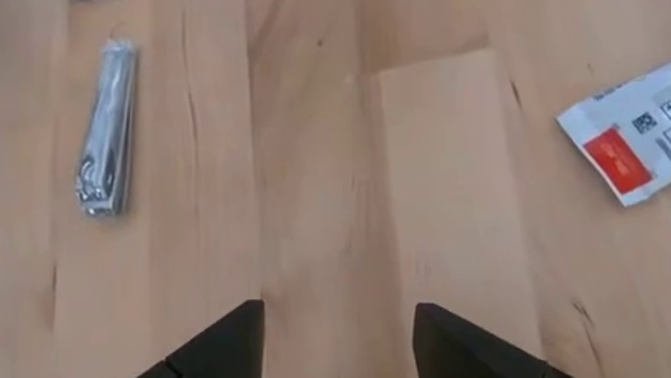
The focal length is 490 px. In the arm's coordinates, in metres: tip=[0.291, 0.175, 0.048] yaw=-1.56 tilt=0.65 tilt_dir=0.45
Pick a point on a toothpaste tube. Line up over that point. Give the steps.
Toothpaste tube: at (655, 126)
Spot straight below the gripper: (389, 328)
Offset right in the image ~ 0.083 m
Offset up in the image ~ 0.058 m
Image right, in the arm's axes = (cos(yaw), sin(yaw)) = (cos(-1.56), sin(-1.56)) = (0.011, -1.000)
Image up, in the arm's axes = (-sin(yaw), cos(yaw)) = (1.000, 0.011)
Move = offset right * image right + offset up * image up = 0.083 * (0.011, -1.000) + 0.058 * (1.000, 0.011) = (0.059, -0.082) m
New position = tip + move = (0.291, 0.175) + (0.059, -0.082) = (0.350, 0.093) m
Distance to move = sqrt(0.059**2 + (-0.082)**2) = 0.101 m
Already lined up (within 0.02 m)? 0.101 >= 0.02, so no
